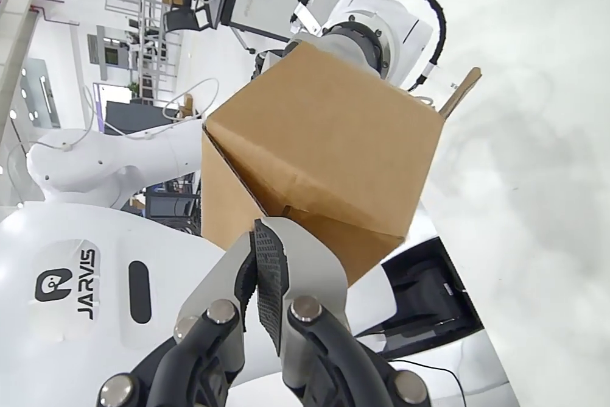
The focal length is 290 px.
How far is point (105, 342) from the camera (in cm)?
26.0
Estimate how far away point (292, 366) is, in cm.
8.9
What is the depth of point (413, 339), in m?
1.02
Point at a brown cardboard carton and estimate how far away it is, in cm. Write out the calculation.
Pixel: (318, 142)
Endpoints: (207, 118), (425, 179)
Apparent span = √((425 - 207)² + (179 - 118)²) = 226 px
Physical span ≈ 9.1 cm
Distance = focal length · physical span / apparent span = 290 · 9.1 / 226 = 11.7 cm
